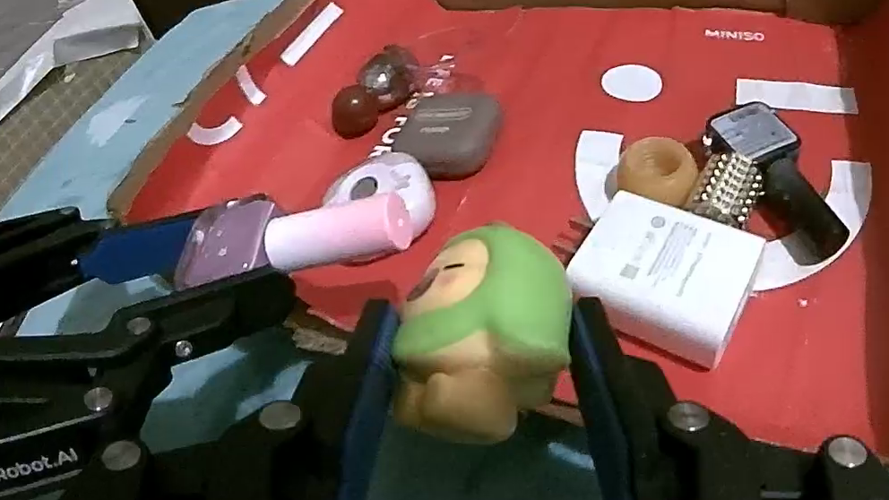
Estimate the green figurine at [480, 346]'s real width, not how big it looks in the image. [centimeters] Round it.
roughly 3 cm
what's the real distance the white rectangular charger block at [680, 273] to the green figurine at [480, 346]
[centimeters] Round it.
About 9 cm, straight-line.
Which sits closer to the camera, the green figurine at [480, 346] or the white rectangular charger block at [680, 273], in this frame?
The green figurine is nearer the lens.
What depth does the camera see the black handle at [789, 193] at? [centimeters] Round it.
Depth: 18 cm.
